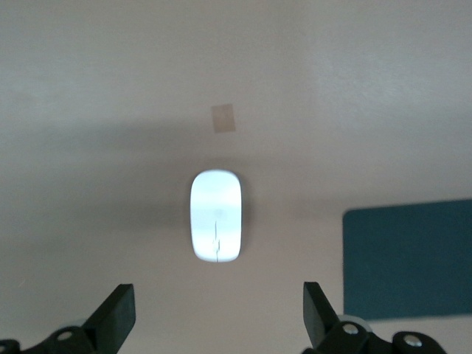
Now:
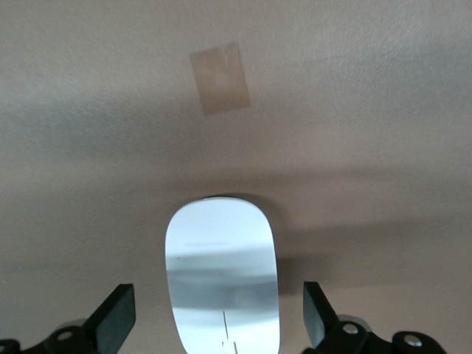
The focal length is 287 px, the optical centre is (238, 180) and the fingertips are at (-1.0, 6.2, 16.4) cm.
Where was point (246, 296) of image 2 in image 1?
[227, 216]
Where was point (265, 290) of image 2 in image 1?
[235, 216]
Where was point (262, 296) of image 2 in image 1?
[234, 219]
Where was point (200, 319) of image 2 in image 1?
[204, 225]
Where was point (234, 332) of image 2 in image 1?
[218, 237]
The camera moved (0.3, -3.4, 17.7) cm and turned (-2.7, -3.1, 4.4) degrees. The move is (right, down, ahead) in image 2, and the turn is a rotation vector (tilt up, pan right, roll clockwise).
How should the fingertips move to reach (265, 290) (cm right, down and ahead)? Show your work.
Match in image 1: (235, 216)
Lens distortion: small
Without the rotation = (235, 216) rotated by (2.7, 3.1, -4.4) degrees = (253, 202)
Shift in y = 202 - 290 = -88 px
Pixels from centre = 202 - 180 = 22 px
Depth = (focal length * move down - pixels from centre * move ahead) / shift = (287 * (-3.4) - 22 * 17.7) / (-88) = (-975.8 - 389.4) / (-88) = -1365.2 / (-88) = 15.5 cm
Right of the camera = (x - centre x) * depth / focal length = (265 - 238) * 15.5 / 287 = 1.5 cm
Down from the camera = (y - centre y) * depth / focal length = (290 - 180) * 15.5 / 287 = 5.9 cm
Offset = (right, down, depth) - fingertips = (1.5, 5.9, 15.5) - (-1.0, 6.2, 16.4) = (2.5, -0.3, -0.9) cm
Is that point where the fingertips would close? maybe
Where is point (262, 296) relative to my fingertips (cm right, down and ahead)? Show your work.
Match in image 1: (234, 219)
Lens distortion: small
Without the rotation = (234, 219) rotated by (2.7, 3.1, -4.4) degrees = (252, 205)
Shift in y = 205 - 296 = -91 px
Pixels from centre = 205 - 180 = 25 px
Depth = (focal length * move down - pixels from centre * move ahead) / shift = (287 * (-3.4) - 25 * 17.7) / (-91) = (-975.8 - 442.5) / (-91) = -1418.3 / (-91) = 15.6 cm
Right of the camera = (x - centre x) * depth / focal length = (262 - 238) * 15.6 / 287 = 1.3 cm
Down from the camera = (y - centre y) * depth / focal length = (296 - 180) * 15.6 / 287 = 6.3 cm
Offset = (right, down, depth) - fingertips = (1.3, 6.3, 15.6) - (-1.0, 6.2, 16.4) = (2.3, 0.1, -0.8) cm
Is that point where the fingertips would close? maybe
